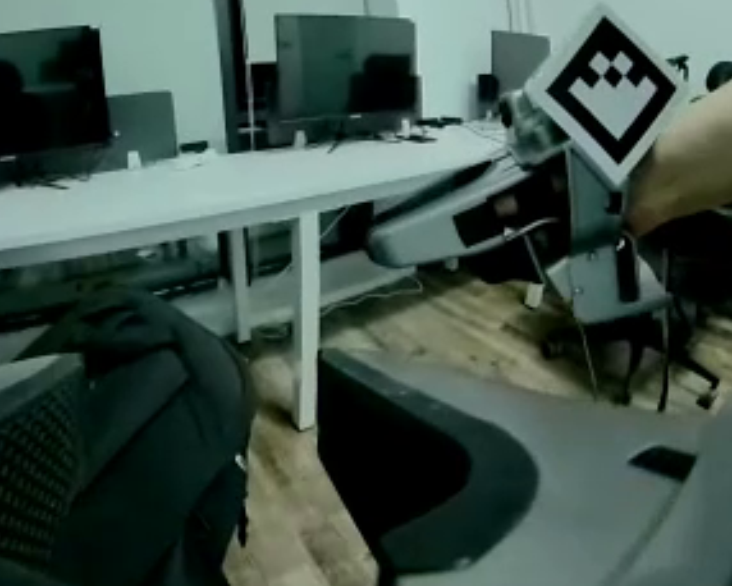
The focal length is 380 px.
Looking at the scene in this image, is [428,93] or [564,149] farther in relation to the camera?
[428,93]

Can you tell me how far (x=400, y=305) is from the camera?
2.036m

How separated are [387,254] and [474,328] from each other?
1.730 metres

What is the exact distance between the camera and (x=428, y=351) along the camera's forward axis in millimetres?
1745

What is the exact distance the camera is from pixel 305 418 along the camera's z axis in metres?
1.348

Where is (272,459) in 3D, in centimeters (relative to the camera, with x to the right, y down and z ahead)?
(-25.9, 53.2, 123.7)

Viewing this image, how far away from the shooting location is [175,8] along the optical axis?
3.708 feet

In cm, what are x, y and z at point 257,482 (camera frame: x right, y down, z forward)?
(-28.3, 58.1, 116.2)

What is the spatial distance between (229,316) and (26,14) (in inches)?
61.34

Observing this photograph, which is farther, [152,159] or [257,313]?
[257,313]

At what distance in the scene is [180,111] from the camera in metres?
1.331

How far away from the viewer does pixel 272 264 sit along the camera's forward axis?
2125 mm

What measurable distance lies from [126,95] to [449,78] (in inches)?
68.49

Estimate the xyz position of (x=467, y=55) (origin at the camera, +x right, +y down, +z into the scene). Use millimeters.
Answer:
(681, -1308, 2094)

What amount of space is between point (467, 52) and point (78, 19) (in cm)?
208.9

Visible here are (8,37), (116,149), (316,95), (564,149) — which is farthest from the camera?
(316,95)

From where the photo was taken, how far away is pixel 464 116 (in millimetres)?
2212

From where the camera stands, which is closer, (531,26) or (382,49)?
(382,49)

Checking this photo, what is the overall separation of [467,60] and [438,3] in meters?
0.377

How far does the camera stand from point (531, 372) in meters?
1.664

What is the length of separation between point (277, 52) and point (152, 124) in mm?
515

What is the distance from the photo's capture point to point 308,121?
4.374 ft

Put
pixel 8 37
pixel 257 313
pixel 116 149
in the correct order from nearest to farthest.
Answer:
pixel 8 37
pixel 116 149
pixel 257 313
